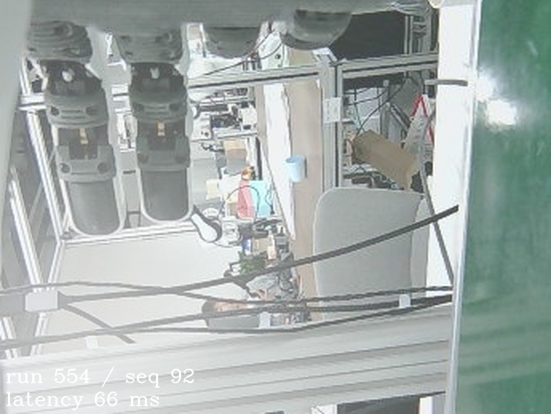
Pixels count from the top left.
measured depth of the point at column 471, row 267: 331 mm
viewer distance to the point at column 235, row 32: 189 mm
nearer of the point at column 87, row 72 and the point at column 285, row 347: the point at column 87, row 72
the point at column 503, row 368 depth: 303 mm
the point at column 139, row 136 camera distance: 222 mm
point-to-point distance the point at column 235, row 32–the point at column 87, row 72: 45 mm
